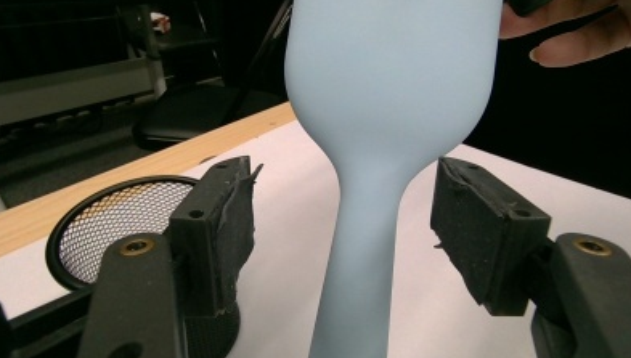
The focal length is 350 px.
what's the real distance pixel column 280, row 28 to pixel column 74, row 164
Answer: Around 126.9 cm.
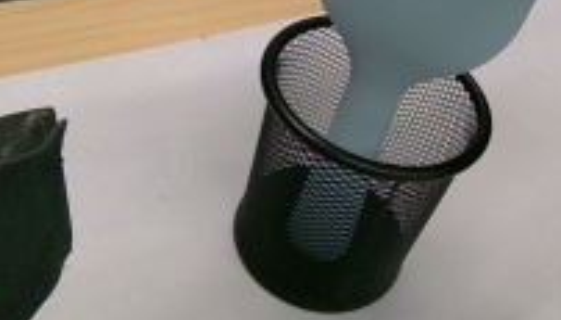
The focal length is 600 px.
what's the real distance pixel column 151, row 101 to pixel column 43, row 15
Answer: Around 12.8 cm.
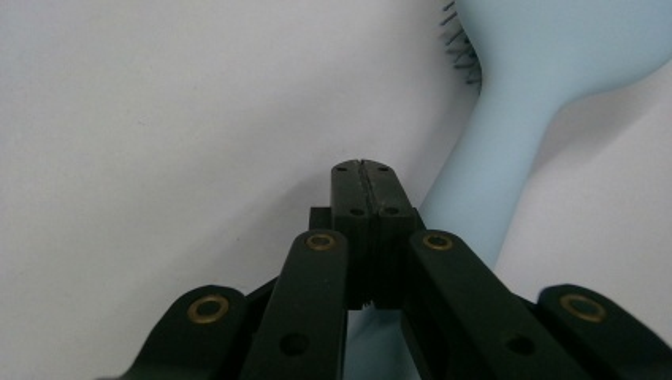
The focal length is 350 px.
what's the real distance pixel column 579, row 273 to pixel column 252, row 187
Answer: Around 11.6 cm.
